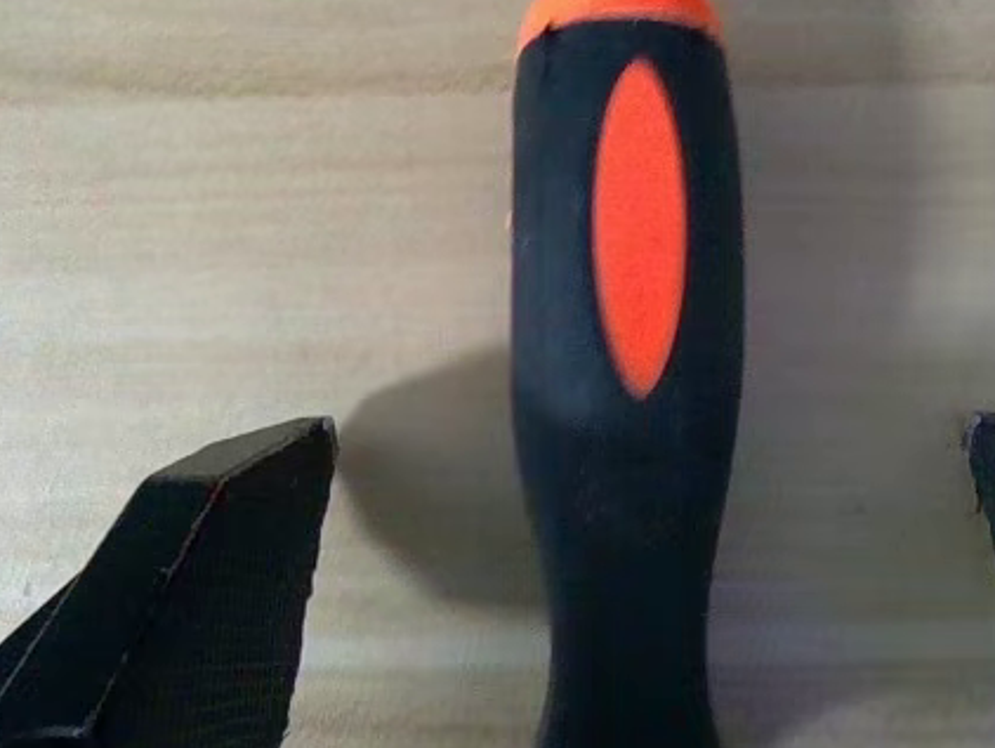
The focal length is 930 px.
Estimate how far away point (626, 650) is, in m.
0.086
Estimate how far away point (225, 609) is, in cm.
7.3
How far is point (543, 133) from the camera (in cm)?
9.4
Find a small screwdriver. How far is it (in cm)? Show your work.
Position in the image: (628, 185)
Edges: (517, 441), (732, 441)
Span in pixels = 732 − 517 = 215 px
Physical span ≈ 2.1 cm
Depth = focal length × physical span / span in pixels = 930 × 2.1 / 215 = 9.1 cm
